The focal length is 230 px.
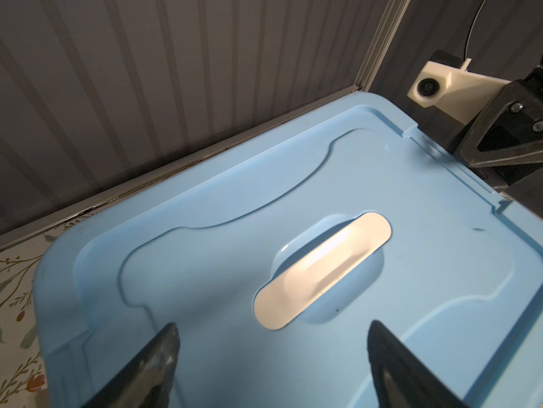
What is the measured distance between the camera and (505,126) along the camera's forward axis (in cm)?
19.2

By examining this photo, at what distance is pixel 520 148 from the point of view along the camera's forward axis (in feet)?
0.579

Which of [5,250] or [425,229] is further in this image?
[5,250]

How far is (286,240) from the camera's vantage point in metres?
0.172

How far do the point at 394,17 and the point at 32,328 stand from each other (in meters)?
0.911

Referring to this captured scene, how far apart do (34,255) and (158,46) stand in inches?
12.53

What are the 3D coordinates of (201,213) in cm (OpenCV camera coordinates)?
(-5.4, 0.7, 17.6)

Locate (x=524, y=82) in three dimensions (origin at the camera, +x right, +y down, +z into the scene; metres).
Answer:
(0.215, -0.096, 0.193)

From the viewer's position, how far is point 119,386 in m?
0.064

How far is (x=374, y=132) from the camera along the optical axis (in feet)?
0.759

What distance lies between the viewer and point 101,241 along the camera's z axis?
164mm

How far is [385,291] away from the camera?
15.8 centimetres

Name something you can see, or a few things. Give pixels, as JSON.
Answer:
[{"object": "white oval handle", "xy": [321, 270]}]

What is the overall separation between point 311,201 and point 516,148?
0.540 feet

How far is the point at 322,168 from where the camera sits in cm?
19.5

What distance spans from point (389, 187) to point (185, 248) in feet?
0.569

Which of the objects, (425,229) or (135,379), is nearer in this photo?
(135,379)

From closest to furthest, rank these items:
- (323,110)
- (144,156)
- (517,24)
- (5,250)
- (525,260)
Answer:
(525,260) < (323,110) < (5,250) < (144,156) < (517,24)
